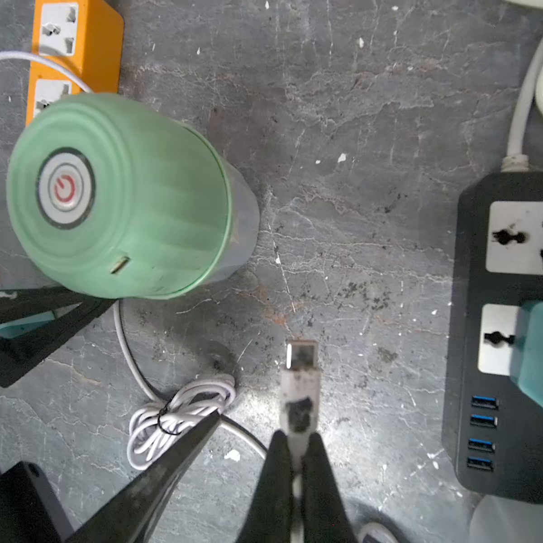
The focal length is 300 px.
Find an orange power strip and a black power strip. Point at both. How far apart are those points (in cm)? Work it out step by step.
Orange power strip: at (78, 27), depth ≈ 21.1 cm
Black power strip: at (519, 211), depth ≈ 15.2 cm
Offset across the image ≈ 29.4 cm
Depth offset = 21.1 − 15.2 = 5.9 cm
Distance = √(offset across the image² + depth offset²) = √(29.4² + 5.9²) = 30.0 cm
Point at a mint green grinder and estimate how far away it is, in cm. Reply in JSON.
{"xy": [133, 210], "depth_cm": 11.4}
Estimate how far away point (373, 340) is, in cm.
20.1
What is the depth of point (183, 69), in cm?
22.6
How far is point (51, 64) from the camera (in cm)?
20.6
